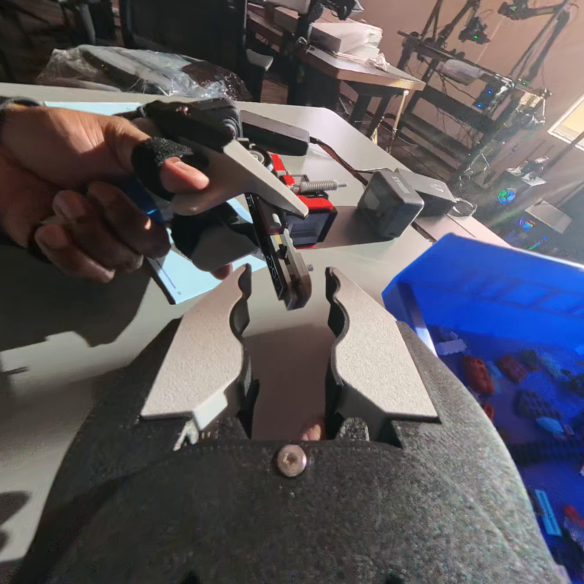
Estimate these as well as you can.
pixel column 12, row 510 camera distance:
11.8 cm
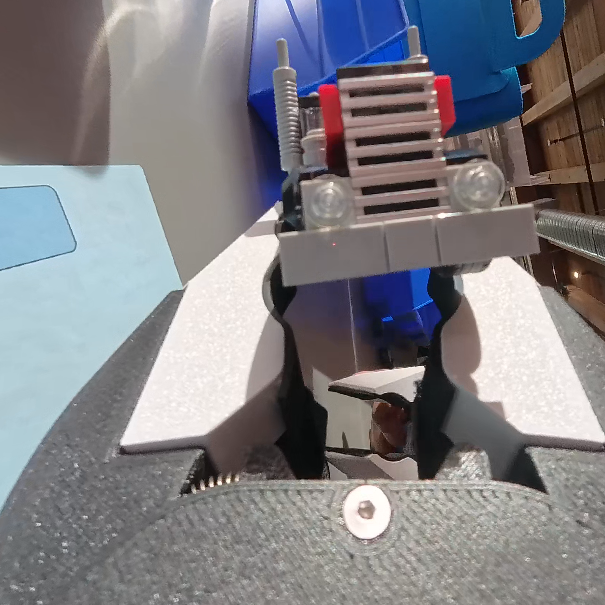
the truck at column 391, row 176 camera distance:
7.3 cm
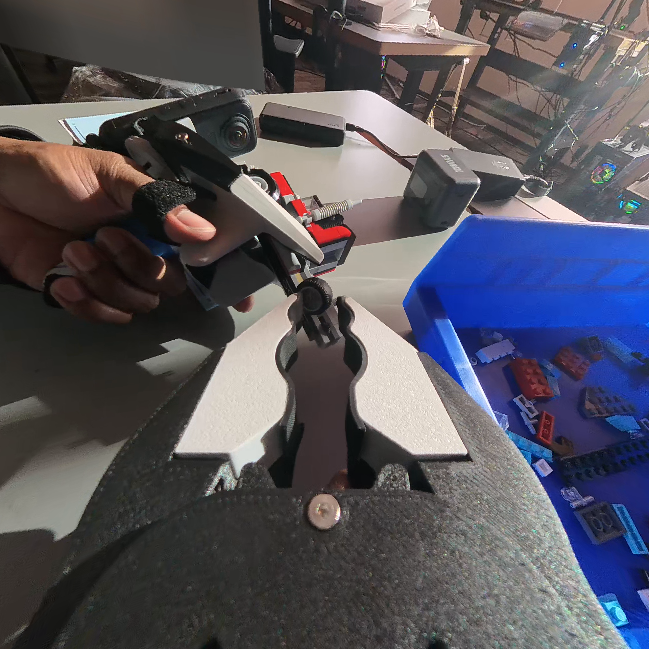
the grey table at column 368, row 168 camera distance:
39.8 cm
